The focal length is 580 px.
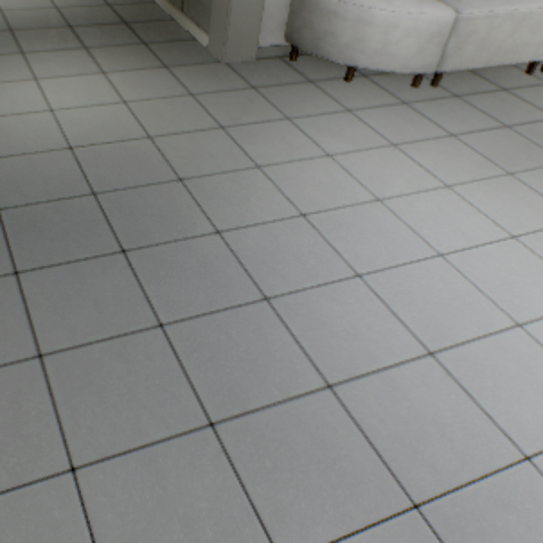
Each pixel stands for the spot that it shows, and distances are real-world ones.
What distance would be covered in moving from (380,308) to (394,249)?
0.47 metres

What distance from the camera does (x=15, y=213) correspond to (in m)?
2.71

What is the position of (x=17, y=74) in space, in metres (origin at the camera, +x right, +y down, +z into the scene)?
(-1.84, -1.42, 3.85)

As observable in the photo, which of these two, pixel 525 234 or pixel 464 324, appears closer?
pixel 464 324

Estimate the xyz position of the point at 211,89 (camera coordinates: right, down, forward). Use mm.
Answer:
(-465, -1339, 4142)

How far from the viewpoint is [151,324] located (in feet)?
7.69

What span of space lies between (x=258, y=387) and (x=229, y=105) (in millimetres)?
2401

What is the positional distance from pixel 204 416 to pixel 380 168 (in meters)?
2.14

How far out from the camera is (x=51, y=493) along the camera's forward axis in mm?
1740

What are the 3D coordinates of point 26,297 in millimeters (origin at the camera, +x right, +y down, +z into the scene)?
(-1053, 109, 2315)

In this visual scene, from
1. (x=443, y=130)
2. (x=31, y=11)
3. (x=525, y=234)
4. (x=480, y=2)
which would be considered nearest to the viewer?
(x=525, y=234)

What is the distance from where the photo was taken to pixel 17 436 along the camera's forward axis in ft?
6.08

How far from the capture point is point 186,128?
11.9 ft

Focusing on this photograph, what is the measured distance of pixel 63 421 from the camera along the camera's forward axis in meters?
1.93

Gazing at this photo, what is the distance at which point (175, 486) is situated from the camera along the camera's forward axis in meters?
1.85

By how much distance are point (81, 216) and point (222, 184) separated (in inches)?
32.6

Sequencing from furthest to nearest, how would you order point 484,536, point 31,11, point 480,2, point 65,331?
point 31,11
point 480,2
point 65,331
point 484,536

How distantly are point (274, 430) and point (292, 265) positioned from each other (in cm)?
93

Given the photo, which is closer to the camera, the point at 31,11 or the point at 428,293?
the point at 428,293

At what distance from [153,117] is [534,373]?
2.57m

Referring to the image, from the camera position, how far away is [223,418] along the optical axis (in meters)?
2.08

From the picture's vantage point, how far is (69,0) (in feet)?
16.9

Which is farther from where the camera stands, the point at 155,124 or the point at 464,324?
the point at 155,124
